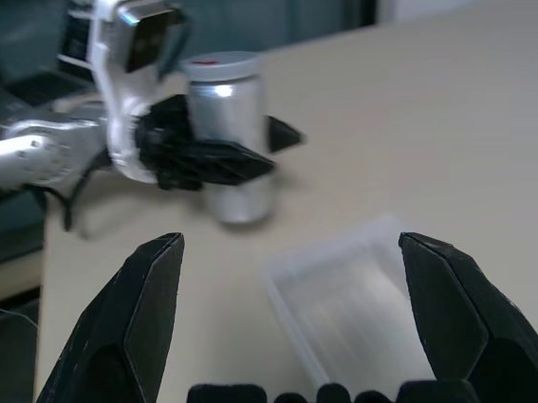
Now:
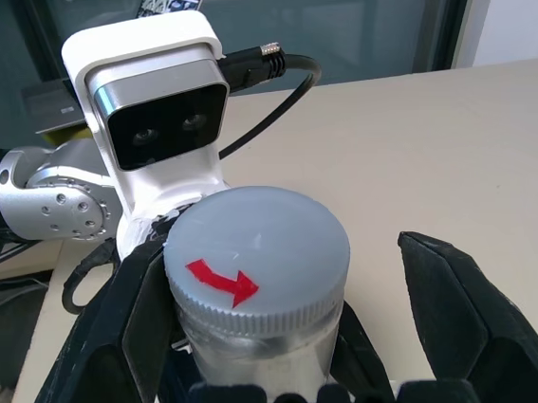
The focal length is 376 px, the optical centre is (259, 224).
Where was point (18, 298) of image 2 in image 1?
out of view
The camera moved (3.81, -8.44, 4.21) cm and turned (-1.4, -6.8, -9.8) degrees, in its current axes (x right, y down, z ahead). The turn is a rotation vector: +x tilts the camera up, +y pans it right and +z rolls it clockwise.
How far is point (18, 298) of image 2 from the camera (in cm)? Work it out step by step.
Match in image 1: out of view, so can't triangulate
Depth: about 134.5 cm
